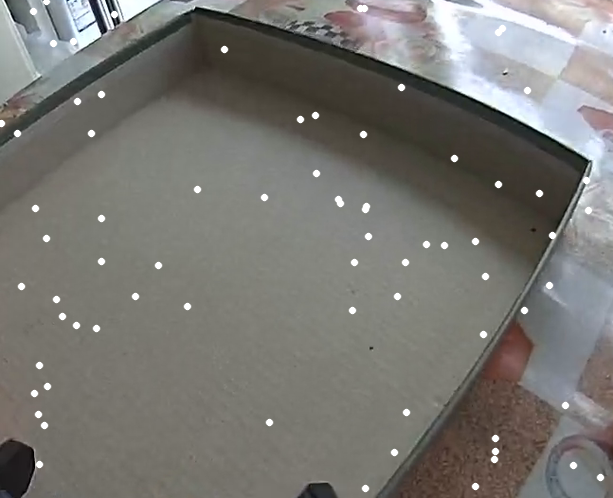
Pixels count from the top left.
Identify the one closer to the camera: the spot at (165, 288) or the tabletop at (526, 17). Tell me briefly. The spot at (165, 288), it seems.
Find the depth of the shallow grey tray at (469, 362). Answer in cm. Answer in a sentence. It's about 19 cm away.
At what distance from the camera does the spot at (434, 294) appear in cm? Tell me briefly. About 20 cm from the camera.
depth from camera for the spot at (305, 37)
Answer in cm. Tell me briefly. About 26 cm from the camera.
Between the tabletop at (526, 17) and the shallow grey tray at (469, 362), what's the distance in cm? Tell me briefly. approx 27 cm
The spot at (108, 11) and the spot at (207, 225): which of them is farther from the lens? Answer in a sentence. The spot at (108, 11) lies farther out.
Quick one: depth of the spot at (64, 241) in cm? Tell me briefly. Around 22 cm.
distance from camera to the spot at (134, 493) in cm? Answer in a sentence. Its depth is about 16 cm.
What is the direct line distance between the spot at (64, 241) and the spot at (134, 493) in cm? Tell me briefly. approx 11 cm
